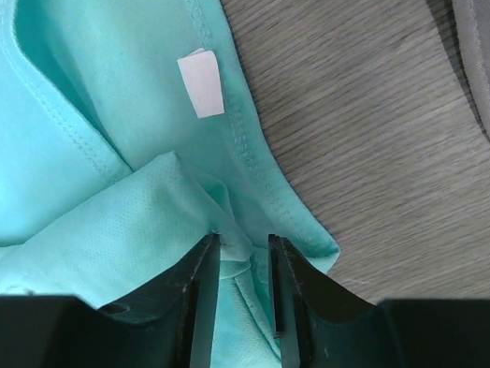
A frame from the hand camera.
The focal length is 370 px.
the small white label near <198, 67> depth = 0.147 m.
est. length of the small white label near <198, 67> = 0.026 m.
